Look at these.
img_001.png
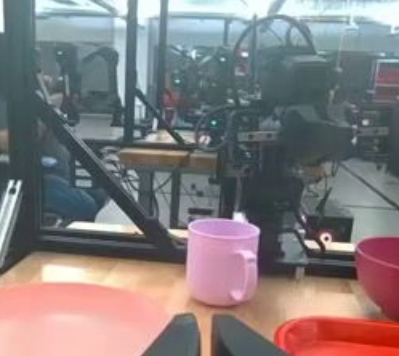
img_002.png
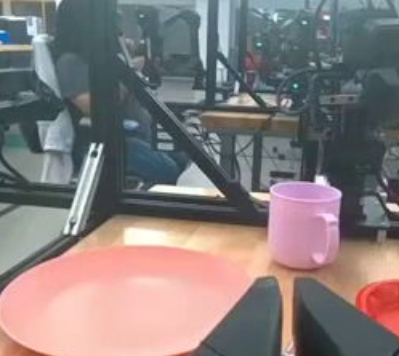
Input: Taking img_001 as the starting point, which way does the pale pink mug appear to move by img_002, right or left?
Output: right
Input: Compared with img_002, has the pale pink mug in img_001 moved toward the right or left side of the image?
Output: left
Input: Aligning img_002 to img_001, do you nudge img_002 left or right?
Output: left
